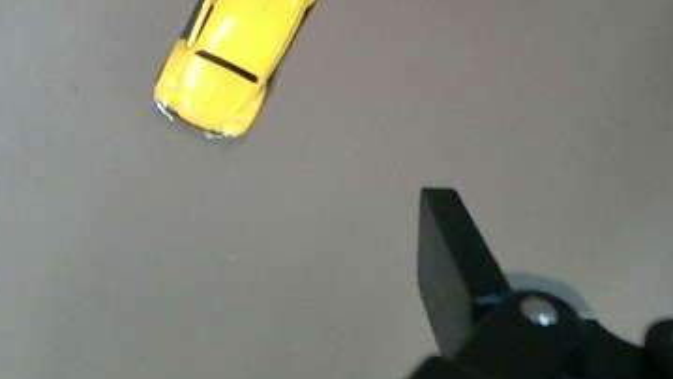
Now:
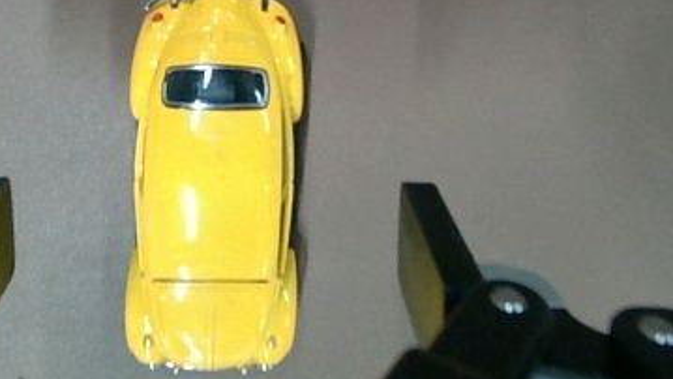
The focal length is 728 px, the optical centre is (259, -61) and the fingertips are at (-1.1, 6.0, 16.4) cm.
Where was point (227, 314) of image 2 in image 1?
[221, 94]
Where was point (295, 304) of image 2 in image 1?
[258, 109]
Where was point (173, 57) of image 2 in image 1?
out of view
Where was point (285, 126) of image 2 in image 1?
[303, 6]
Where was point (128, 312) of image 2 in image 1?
[165, 70]
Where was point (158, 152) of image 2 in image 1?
out of view
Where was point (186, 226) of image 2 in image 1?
[227, 30]
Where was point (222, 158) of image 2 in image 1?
[262, 3]
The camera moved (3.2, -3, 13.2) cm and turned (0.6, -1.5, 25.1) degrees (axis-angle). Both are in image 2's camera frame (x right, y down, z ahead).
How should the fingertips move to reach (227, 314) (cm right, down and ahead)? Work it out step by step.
Match in image 1: (221, 94)
Lens distortion: small
Corrected for the turn = (221, 94) rotated by (-0.6, 1.5, -25.1) degrees = (311, 99)
Shift in y = 99 − 314 = -215 px
Pixels from centre = 99 − (-61) = 160 px
Depth = (focal length × move down − pixels from centre × move ahead) / shift = (728 × (-3) − 160 × 13.2) / (-215) = (-2184 − 2112) / (-215) = -4296 / (-215) = 20.0 cm
Right of the camera = (x − centre x) × depth / focal length = (227 − 259) × 20.0 / 728 = -0.9 cm
Down from the camera = (y − centre y) × depth / focal length = (314 − (-61)) × 20.0 / 728 = 10.3 cm
Offset = (right, down, depth) − fingertips = (-0.9, 10.3, 20.0) − (-1.1, 6.0, 16.4) = (0.2, 4.3, 3.6) cm
Would closing now pinch that exact spot? no
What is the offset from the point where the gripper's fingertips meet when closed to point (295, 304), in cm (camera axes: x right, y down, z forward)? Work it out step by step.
Match in image 1: (258, 109)
Lens distortion: small
Corrected for the turn = (258, 109) rotated by (-0.6, 1.5, -25.1) degrees = (351, 97)
Shift in y = 97 − 304 = -207 px
Pixels from centre = 97 − (-61) = 158 px
Depth = (focal length × move down − pixels from centre × move ahead) / shift = (728 × (-3) − 158 × 13.2) / (-207) = (-2184 − 2085.6) / (-207) = -4269.6 / (-207) = 20.6 cm
Right of the camera = (x − centre x) × depth / focal length = (295 − 259) × 20.6 / 728 = 1.0 cm
Down from the camera = (y − centre y) × depth / focal length = (304 − (-61)) × 20.6 / 728 = 10.3 cm
Offset = (right, down, depth) − fingertips = (1.0, 10.3, 20.6) − (-1.1, 6.0, 16.4) = (2.1, 4.3, 4.2) cm
Would closing now pinch that exact spot? no
